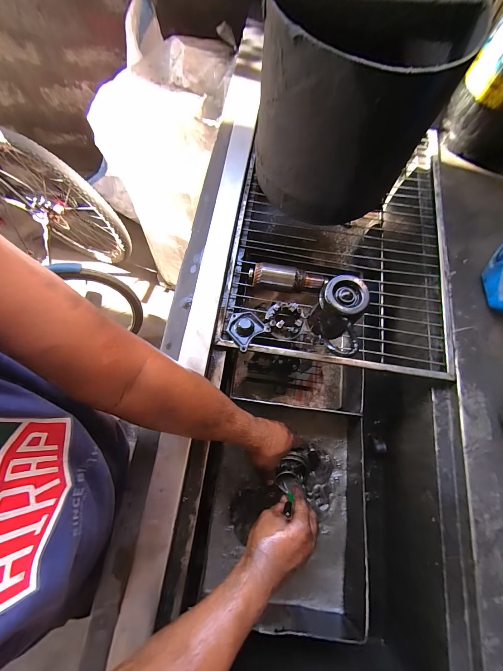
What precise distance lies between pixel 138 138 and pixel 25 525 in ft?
3.505

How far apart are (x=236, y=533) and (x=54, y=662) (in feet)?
3.598

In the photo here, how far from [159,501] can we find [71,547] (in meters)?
0.141

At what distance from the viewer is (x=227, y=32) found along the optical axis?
2.925 ft

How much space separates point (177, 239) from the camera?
3.487ft

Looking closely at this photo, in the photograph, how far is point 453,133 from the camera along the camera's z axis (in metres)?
0.619

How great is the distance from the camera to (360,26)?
382 millimetres

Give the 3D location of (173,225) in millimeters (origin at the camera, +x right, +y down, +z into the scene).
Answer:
(-283, -398, 984)

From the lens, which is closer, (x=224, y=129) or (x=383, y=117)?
(x=383, y=117)

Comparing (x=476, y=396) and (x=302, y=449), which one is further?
(x=302, y=449)

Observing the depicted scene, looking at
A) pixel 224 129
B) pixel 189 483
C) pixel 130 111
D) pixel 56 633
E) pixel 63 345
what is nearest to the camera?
pixel 63 345

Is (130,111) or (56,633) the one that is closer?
(130,111)

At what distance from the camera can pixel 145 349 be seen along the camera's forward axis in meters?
0.313

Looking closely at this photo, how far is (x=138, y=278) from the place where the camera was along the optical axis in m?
1.461

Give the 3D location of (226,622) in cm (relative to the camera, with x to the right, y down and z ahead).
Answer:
(-2.9, 32.7, 32.5)

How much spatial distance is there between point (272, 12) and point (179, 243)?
2.680 feet

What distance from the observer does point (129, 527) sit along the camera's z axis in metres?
0.395

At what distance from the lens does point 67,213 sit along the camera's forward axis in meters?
1.194

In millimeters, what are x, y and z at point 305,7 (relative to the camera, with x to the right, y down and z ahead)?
(72, -444, 366)

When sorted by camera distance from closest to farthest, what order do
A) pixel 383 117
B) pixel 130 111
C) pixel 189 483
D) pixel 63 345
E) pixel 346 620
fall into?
pixel 63 345 < pixel 383 117 < pixel 189 483 < pixel 346 620 < pixel 130 111

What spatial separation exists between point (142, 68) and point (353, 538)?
4.484 ft

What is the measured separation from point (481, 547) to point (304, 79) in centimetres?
68.8

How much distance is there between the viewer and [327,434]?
0.605 m
